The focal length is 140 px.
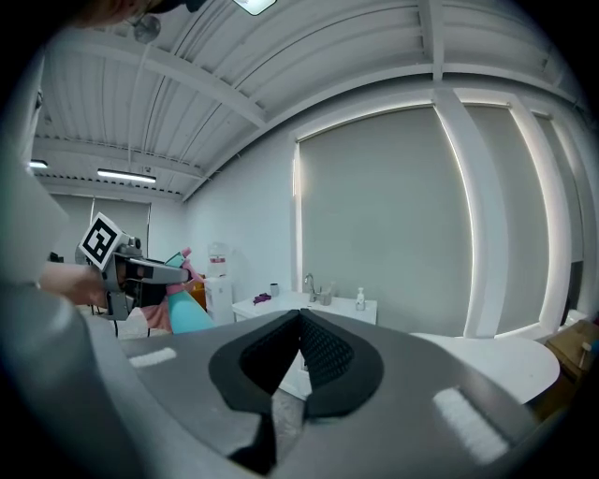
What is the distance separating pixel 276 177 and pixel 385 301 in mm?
1607

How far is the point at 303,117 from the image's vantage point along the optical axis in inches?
51.41

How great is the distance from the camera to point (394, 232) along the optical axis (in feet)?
3.26

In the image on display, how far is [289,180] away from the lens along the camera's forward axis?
1.38 metres

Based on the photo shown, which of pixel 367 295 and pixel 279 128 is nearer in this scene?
pixel 367 295

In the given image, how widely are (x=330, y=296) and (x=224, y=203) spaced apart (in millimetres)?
2102

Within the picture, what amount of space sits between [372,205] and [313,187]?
61.5 centimetres

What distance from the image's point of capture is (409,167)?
3.009ft

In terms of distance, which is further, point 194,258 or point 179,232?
point 179,232

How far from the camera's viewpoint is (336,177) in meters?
1.27

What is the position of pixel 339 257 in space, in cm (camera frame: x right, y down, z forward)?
(34.3, 16.0, 123.6)

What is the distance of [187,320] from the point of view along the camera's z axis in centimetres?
18.0

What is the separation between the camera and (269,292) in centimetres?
139.4

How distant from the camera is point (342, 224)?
1.23 m

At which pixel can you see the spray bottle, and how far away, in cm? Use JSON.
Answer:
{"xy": [189, 316], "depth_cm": 18.5}

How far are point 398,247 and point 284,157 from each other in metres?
1.43

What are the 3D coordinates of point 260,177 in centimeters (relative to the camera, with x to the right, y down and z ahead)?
(-49.8, -77.5, 163.4)

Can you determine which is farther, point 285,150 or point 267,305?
point 285,150
